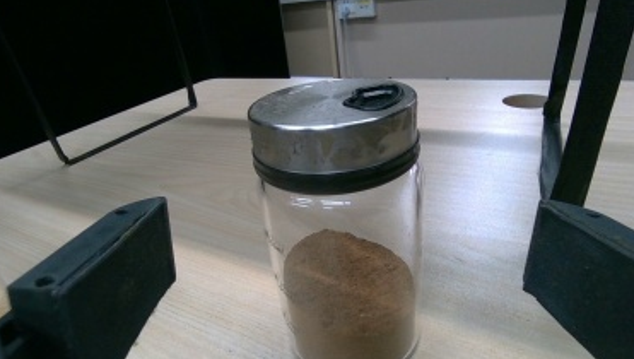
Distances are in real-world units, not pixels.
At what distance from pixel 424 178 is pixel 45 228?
0.979 ft

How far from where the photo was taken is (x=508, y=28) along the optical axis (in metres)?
1.41

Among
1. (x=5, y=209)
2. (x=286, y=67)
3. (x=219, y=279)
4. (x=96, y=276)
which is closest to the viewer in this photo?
(x=96, y=276)

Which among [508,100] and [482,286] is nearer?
[482,286]

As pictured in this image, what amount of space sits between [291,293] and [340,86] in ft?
0.25

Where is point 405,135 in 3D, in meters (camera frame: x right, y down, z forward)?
(0.026, -0.013, 0.110)

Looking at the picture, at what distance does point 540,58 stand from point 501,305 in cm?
152.4

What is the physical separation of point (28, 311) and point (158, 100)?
61.7cm

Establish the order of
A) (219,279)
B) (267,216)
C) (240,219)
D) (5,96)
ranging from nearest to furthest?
(267,216) → (219,279) → (240,219) → (5,96)

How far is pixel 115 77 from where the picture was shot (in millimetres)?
1034

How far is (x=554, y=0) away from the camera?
1303 millimetres

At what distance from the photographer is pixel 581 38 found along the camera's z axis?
130.8 centimetres

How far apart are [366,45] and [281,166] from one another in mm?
1739

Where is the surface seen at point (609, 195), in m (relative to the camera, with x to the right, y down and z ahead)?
(0.185, 0.010, 0.235)

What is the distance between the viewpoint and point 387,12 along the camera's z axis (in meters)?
1.61

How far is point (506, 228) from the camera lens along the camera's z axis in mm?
220

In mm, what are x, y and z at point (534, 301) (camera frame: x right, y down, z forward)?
(100, 56, 170)

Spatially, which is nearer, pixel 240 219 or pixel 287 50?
pixel 240 219

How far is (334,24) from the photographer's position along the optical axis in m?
1.73

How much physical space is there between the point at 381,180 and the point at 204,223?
18.8 cm

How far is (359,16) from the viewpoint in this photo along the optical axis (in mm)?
1656

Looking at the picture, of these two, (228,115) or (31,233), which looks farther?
(228,115)

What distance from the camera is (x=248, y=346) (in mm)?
168
